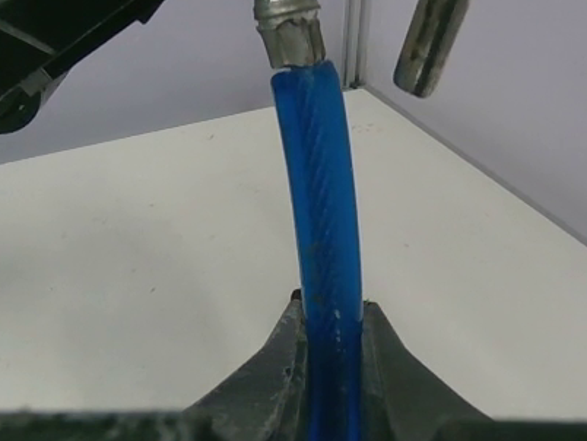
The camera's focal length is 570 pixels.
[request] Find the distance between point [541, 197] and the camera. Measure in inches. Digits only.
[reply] 26.7
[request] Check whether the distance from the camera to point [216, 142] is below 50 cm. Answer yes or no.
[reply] No.
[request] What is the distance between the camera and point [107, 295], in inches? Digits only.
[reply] 20.8
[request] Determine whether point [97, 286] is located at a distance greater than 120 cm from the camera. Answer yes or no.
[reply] No.
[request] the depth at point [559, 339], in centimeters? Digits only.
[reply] 48.7
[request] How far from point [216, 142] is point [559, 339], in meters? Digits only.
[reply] 0.479
